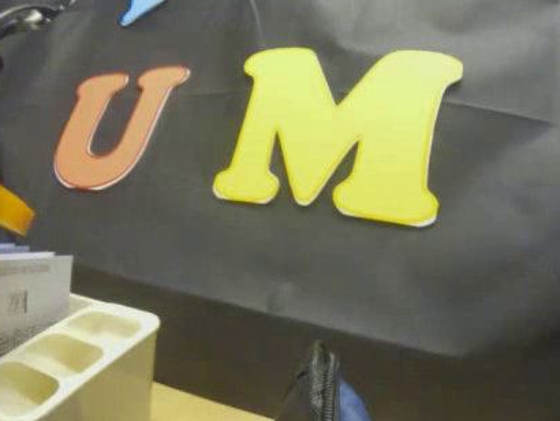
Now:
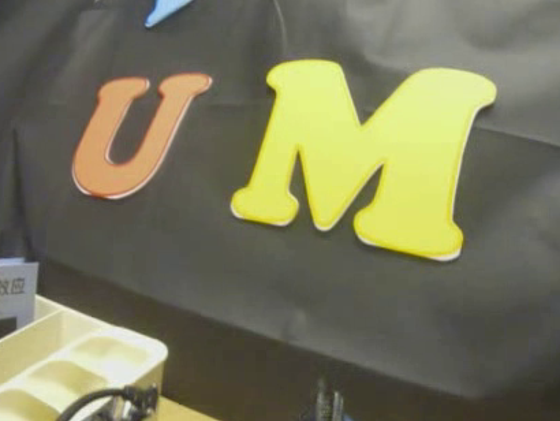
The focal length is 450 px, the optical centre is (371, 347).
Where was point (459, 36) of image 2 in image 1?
[427, 20]
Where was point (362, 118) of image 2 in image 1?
[337, 99]
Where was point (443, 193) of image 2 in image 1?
[417, 164]
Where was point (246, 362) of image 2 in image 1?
[234, 338]
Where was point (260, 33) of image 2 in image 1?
[235, 25]
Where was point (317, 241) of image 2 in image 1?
[298, 215]
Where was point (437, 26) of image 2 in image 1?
[405, 12]
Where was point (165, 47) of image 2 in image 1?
[143, 43]
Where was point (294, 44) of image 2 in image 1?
[268, 34]
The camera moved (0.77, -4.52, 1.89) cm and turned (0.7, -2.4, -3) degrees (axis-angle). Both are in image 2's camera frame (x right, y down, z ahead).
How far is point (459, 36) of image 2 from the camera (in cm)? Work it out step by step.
In image 1: (427, 20)
Lens distortion: too large to triangulate
Depth by eye ~ 53.7 cm
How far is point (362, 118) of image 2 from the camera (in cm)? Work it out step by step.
In image 1: (337, 99)
Lens distortion: too large to triangulate
Depth by eye ~ 59.2 cm
